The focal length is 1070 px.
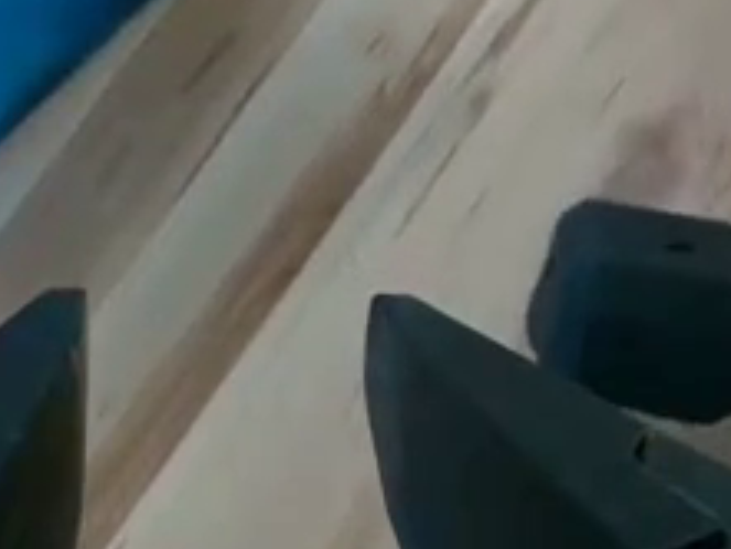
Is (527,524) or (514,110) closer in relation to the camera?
(527,524)

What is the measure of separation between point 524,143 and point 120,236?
0.399ft

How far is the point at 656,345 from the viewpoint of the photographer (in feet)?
0.763

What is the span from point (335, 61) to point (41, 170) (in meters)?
0.099

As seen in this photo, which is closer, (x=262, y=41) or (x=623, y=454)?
(x=623, y=454)

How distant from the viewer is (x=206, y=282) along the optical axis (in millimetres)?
316

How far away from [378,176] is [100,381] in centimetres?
10.1

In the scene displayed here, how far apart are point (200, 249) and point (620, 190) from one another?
0.119 metres

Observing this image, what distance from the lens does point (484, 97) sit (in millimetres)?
326

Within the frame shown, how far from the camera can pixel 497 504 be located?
83 mm

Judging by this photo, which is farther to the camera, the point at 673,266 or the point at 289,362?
the point at 289,362

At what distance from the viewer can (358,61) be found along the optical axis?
33.2cm

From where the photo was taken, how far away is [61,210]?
12.84 inches

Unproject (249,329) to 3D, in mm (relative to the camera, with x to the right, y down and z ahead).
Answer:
(-34, 16, 311)

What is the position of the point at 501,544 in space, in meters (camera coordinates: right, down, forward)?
(0.009, 0.019, 0.083)

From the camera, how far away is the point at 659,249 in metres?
0.240

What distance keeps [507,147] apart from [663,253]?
91 millimetres

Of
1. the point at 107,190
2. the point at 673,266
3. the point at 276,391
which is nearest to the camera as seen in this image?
the point at 673,266

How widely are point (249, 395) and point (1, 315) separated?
3.20 inches

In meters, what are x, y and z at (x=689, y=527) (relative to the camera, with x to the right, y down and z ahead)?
(0.018, 0.015, 0.069)

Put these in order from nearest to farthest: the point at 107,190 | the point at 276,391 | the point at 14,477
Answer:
the point at 14,477 → the point at 276,391 → the point at 107,190

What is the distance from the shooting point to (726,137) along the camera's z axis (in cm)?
31.7

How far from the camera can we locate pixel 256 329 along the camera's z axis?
311mm
